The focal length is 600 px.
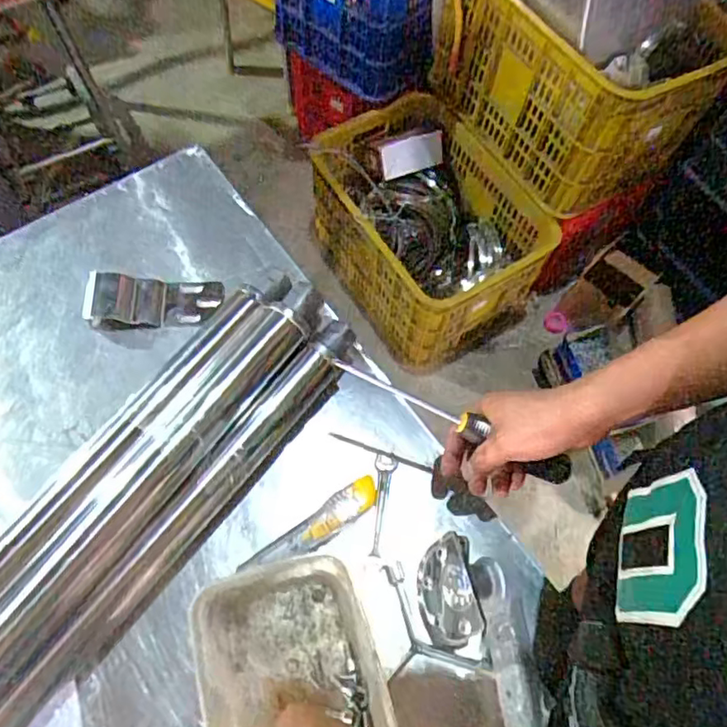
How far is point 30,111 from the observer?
1789 mm

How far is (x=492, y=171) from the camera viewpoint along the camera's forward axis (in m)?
1.368

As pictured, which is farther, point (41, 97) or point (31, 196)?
point (41, 97)

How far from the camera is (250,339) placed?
0.572m

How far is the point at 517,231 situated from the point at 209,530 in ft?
3.582

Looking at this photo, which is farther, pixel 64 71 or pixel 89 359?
pixel 64 71

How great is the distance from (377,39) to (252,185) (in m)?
0.577

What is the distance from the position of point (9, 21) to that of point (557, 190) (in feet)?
4.891

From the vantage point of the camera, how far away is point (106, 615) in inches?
20.96

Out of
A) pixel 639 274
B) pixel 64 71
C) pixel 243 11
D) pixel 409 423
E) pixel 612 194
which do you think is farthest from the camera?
pixel 243 11

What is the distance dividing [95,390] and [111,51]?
191.1 centimetres

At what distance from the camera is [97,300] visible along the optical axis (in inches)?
25.71

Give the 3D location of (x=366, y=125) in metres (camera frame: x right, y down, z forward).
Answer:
(0.007, -0.562, 1.415)

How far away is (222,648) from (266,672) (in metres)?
0.045

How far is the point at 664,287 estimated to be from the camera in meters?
1.449

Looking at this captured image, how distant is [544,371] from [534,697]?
3.410 ft

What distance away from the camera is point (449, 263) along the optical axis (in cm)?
146.7

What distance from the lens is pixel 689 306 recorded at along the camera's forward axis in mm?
1494

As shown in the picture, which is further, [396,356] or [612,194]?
[396,356]

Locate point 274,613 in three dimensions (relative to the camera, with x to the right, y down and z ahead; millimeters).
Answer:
(-83, 234, 561)

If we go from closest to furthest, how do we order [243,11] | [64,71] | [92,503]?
[92,503], [64,71], [243,11]

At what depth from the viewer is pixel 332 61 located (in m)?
1.424

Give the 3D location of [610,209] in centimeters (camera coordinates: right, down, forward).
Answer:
(52.4, -32.7, 127.4)
